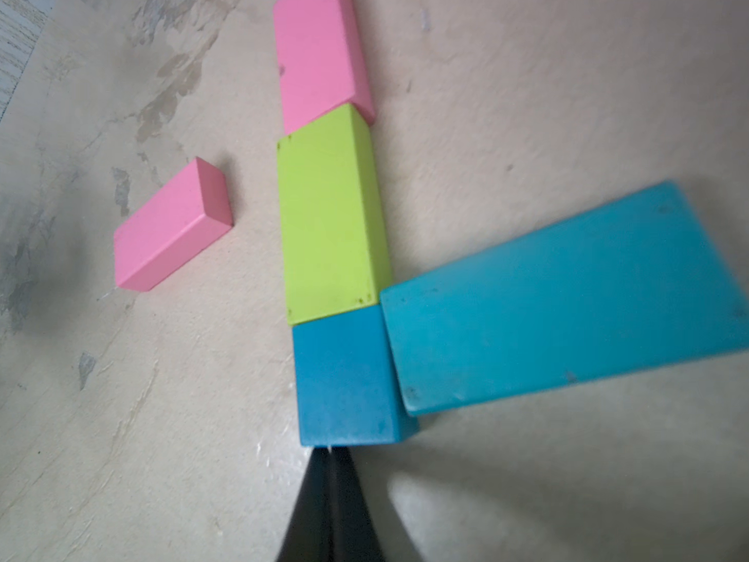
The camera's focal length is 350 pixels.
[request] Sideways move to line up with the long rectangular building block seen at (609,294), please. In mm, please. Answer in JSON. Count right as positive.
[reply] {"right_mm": 52}
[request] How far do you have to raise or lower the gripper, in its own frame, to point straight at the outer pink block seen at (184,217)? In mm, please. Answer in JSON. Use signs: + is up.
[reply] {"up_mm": 44}
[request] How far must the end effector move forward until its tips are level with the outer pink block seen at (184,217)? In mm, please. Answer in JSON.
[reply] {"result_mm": 71}
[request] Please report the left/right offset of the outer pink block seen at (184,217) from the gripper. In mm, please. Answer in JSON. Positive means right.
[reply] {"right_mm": -60}
